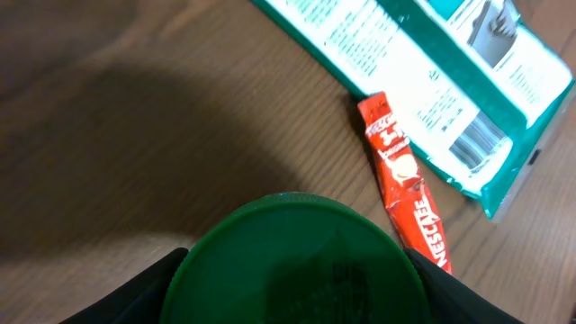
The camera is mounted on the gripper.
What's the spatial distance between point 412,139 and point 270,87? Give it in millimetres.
107 millimetres

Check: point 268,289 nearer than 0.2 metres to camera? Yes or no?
yes

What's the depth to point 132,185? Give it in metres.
0.149 metres

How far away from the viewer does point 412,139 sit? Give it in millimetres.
207 millimetres

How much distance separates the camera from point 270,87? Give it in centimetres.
18.1 centimetres

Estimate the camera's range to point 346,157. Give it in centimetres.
19.4 centimetres

